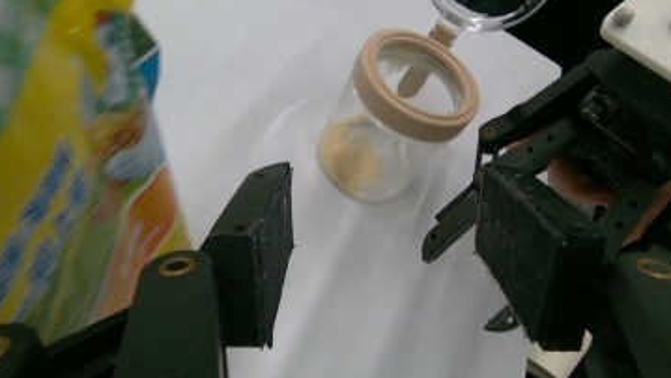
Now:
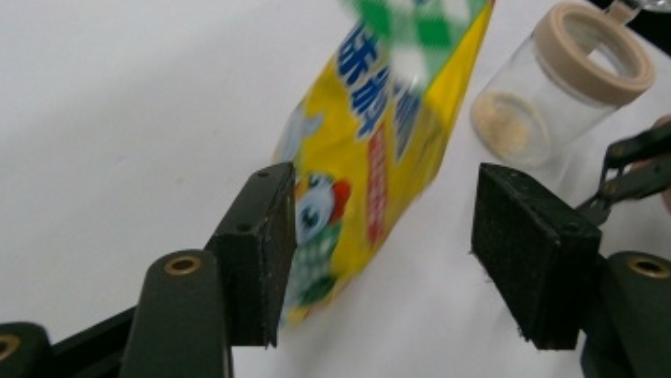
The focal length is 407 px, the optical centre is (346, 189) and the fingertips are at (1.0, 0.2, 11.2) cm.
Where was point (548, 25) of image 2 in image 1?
[361, 65]
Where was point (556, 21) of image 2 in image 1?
[369, 59]
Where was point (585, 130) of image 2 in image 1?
[431, 157]
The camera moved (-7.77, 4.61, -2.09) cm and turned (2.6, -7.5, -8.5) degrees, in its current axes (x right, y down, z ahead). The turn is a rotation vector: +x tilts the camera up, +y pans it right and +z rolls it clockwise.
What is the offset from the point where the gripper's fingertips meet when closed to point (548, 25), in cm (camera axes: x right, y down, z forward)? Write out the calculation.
Match in image 1: (361, 65)
Lens distortion: small
Without the rotation = (361, 65) rotated by (-2.6, 7.5, 8.5) degrees = (431, 91)
Disparity in x = 431 - 548 = -117 px
Pixels from centre = 431 - 346 = 85 px
Depth = (focal length * move right - pixels from centre * move ahead) / disparity = (407 * (-7.77) - 85 * (-2.09)) / (-117) = (-3162.39 - (-177.65)) / (-117) = -2984.74 / (-117) = 25.5 cm
Right of the camera: about 12.8 cm
Down from the camera: about -10.4 cm
From the fingertips = (right, down, depth) - fingertips = (12.8, -10.4, 25.5) - (1.0, 0.2, 11.2) = (11.8, -10.6, 14.3) cm
Between the fingers? no
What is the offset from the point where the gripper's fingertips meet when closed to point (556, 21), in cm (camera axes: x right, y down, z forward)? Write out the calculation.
Match in image 1: (369, 59)
Lens distortion: small
Without the rotation = (369, 59) rotated by (-2.6, 7.5, 8.5) degrees = (440, 86)
Disparity in x = 440 - 556 = -116 px
Pixels from centre = 440 - 346 = 94 px
Depth = (focal length * move right - pixels from centre * move ahead) / disparity = (407 * (-7.77) - 94 * (-2.09)) / (-116) = (-3162.39 - (-196.46)) / (-116) = -2965.93 / (-116) = 25.6 cm
Right of the camera: about 13.4 cm
Down from the camera: about -10.6 cm
From the fingertips = (right, down, depth) - fingertips = (13.4, -10.6, 25.6) - (1.0, 0.2, 11.2) = (12.4, -10.8, 14.4) cm
Between the fingers? no
